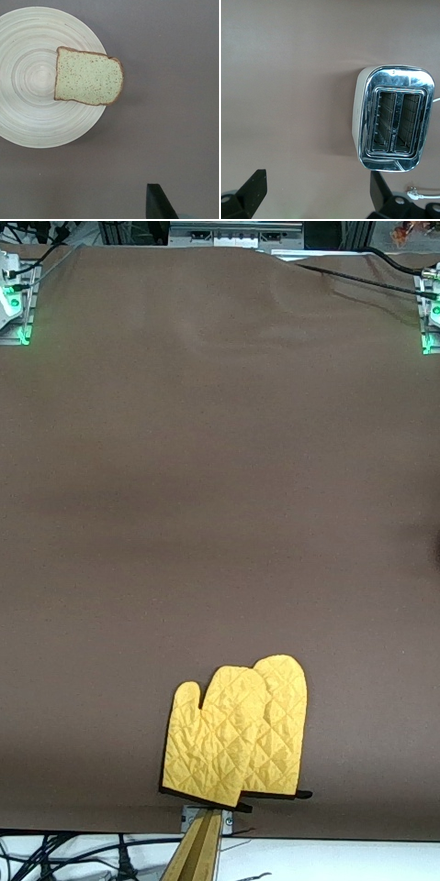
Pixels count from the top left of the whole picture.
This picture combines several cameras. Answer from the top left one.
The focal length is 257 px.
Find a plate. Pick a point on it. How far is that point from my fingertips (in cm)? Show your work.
Where the fingertips would meet: at (72, 188), depth ≈ 16.4 cm
Plate: at (0, 88), depth ≈ 55.4 cm
Forward = object depth − fingertip depth = 55.4 − 16.4 = 39.0 cm
Right of the fingertips ≈ -17.8 cm
Down from the fingertips ≈ -6.8 cm
Straight-line distance = √(forward² + right² + down²) = √(39.0² + (-17.8)² + (-6.8)²) = 43.4 cm
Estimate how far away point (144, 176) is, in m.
0.64
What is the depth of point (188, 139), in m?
0.62
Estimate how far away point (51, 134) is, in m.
0.57
